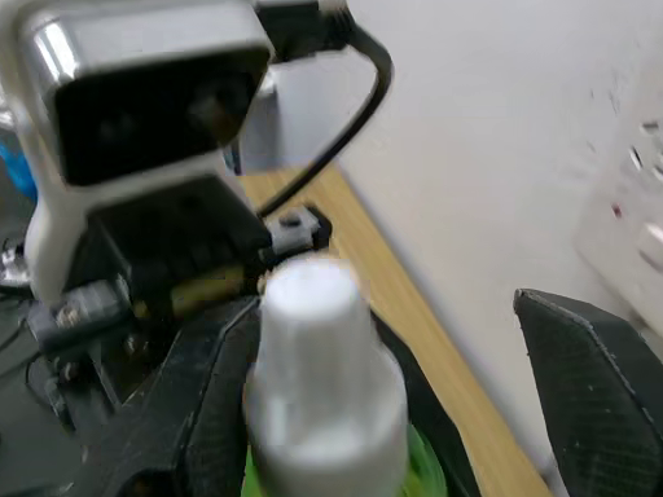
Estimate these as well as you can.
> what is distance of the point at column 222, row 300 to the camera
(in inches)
Close to 5.2 inches.
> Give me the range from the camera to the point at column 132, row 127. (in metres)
Depth: 0.098 metres.
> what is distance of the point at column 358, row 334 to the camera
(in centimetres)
7.9 centimetres from the camera.
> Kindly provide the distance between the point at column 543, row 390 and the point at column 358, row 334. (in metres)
They're about 0.036 metres apart.
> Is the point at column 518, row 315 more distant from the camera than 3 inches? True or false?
true
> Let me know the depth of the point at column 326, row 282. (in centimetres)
About 8.1 centimetres.
